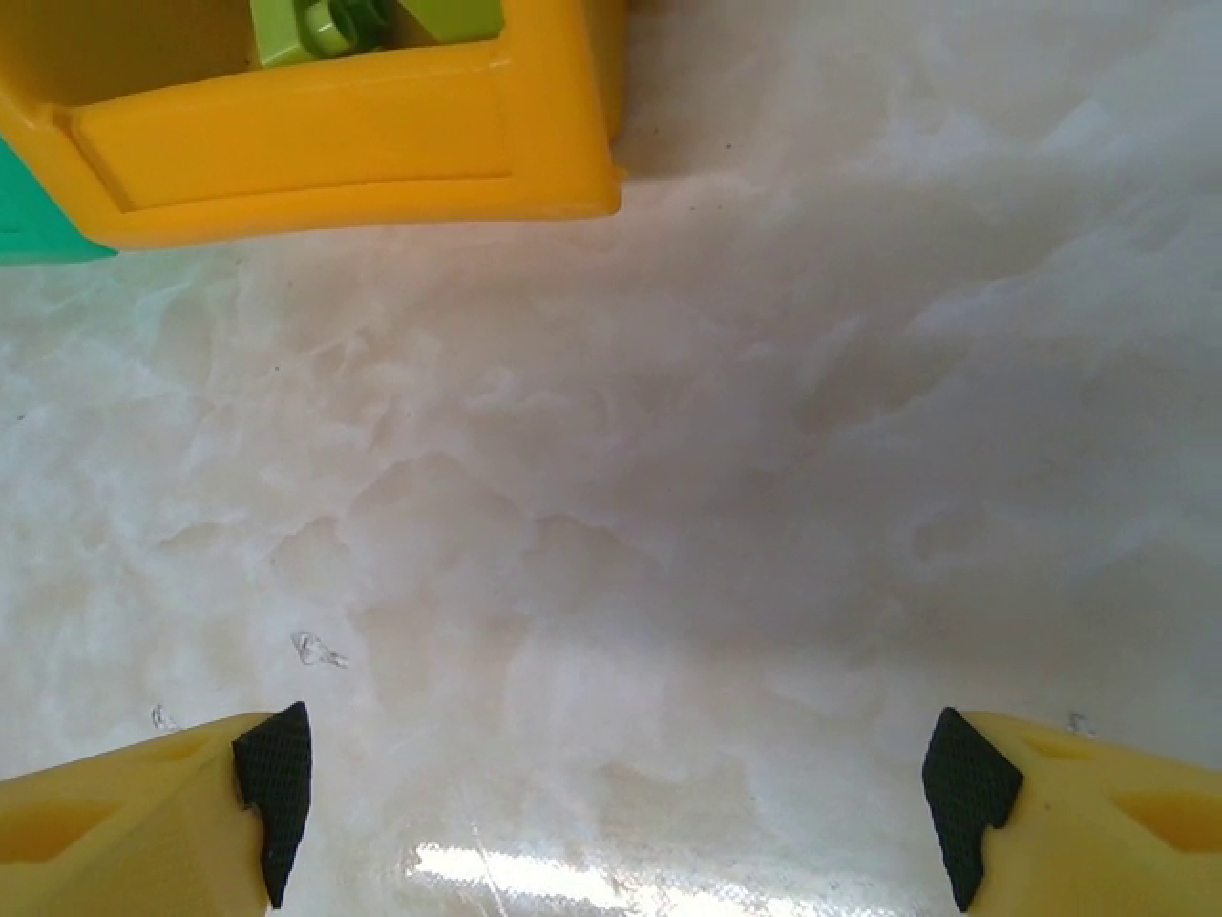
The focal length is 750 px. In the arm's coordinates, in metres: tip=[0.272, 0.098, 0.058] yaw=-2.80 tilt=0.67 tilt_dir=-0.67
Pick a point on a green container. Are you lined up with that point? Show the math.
Green container: at (35, 230)
Where the gripper would land, going straight down: (717, 681)
Error right in the picture ≈ -0.141 m
Error up in the picture ≈ 0.095 m
Picture right, in the arm's axes = (cos(yaw), sin(yaw)) = (cos(-2.80), sin(-2.80)) = (-0.942, -0.335)
Picture up, in the arm's axes = (-sin(yaw), cos(yaw)) = (0.335, -0.942)
Move = error right · picture right + error up · picture up = -0.141 · (-0.942, -0.335) + 0.095 · (0.335, -0.942) = (0.165, -0.042) m
Goal = tip + move = (0.272, 0.098) + (0.165, -0.042) = (0.437, 0.056) m
Distance to move = √(0.165² + (-0.042)²) = 0.170 m
Lined up (within 0.02 m)? 0.170 ≥ 0.02, so no
